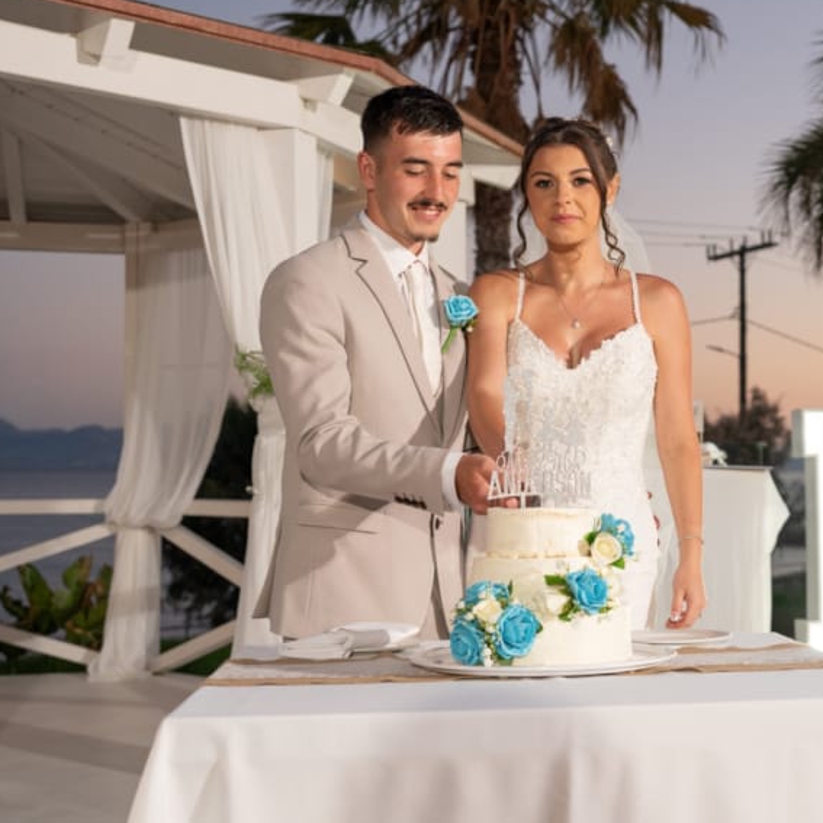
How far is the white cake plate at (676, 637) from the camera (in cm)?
262.5
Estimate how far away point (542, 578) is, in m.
2.193
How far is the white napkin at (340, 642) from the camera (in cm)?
245.1
